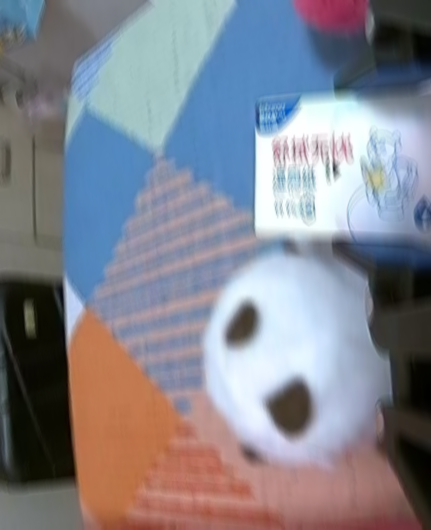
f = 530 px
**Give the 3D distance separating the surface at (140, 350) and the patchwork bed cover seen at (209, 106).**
6.1 inches

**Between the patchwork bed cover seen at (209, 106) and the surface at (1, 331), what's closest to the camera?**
The patchwork bed cover seen at (209, 106)

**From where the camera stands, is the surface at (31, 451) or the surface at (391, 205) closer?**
The surface at (391, 205)

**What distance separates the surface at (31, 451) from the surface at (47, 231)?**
22.1 inches

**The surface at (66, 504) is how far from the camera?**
39.4 inches

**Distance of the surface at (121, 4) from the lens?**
35.6 inches

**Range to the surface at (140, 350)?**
12.9 inches

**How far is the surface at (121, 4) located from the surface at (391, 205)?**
36.3 inches

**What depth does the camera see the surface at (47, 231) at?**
46.4 inches

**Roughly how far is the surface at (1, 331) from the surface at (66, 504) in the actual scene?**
17.4 inches

